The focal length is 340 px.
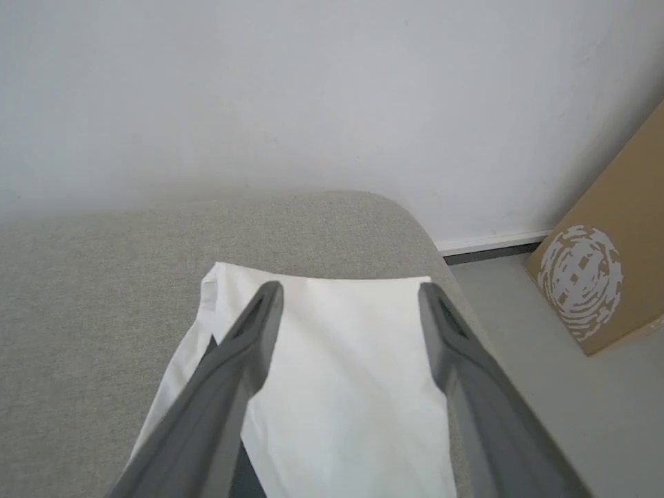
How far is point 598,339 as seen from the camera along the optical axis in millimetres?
626

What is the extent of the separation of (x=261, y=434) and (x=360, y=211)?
25.5 cm

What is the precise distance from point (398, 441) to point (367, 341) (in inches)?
2.47

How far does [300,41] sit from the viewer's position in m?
0.37

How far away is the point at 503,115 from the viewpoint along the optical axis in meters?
0.50

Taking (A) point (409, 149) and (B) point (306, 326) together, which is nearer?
(B) point (306, 326)

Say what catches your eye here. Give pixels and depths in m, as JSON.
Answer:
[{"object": "white wall", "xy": [256, 103], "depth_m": 0.410}]

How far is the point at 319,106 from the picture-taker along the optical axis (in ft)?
1.41

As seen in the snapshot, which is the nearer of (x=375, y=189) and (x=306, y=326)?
(x=306, y=326)

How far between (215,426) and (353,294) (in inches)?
7.60

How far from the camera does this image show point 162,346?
0.25m

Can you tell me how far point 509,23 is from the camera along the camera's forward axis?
39.7 centimetres

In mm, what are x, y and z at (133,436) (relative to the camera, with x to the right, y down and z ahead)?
(-121, 115, 211)

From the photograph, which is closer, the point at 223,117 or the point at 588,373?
the point at 223,117

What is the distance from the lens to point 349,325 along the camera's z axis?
237 mm

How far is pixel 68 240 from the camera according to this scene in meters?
0.32

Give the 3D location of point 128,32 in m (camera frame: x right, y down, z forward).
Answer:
(-0.196, -0.209, 0.330)

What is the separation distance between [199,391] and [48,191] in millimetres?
502
